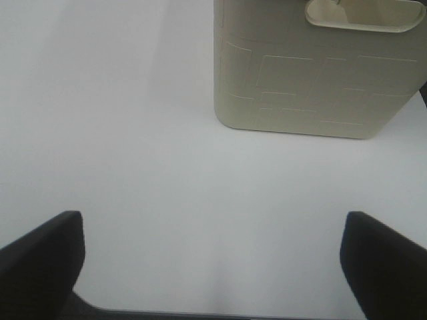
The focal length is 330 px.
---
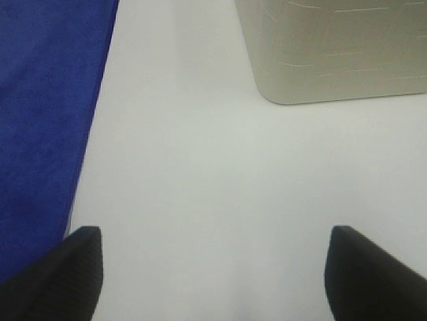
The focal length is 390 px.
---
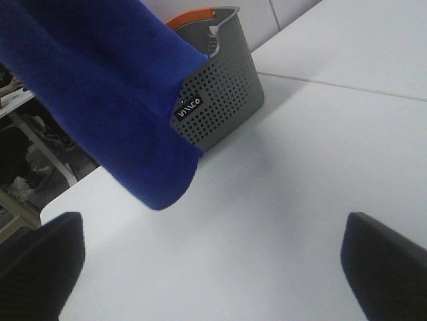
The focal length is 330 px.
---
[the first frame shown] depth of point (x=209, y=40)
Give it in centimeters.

Close to 50.6 centimetres.

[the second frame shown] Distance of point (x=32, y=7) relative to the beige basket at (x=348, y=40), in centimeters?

Roughly 39.3 centimetres in a straight line.

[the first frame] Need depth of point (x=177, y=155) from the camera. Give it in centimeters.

The depth is 38.8 centimetres.

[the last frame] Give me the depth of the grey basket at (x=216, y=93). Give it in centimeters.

Somewhere near 60.2 centimetres.

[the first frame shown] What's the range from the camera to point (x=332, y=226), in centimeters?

34.8 centimetres, roughly.

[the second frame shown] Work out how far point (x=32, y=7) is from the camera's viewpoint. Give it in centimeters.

I'd estimate 49.4 centimetres.

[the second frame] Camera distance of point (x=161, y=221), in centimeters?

I'd estimate 34.8 centimetres.

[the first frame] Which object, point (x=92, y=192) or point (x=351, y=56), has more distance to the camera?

Point (x=92, y=192), by depth.

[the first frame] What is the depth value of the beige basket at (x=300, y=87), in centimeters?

The depth is 33.2 centimetres.

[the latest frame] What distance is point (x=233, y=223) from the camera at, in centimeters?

47.0 centimetres, roughly.

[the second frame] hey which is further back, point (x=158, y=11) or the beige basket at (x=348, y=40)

Point (x=158, y=11) is deeper.

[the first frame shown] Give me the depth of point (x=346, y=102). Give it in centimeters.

34.9 centimetres, roughly.

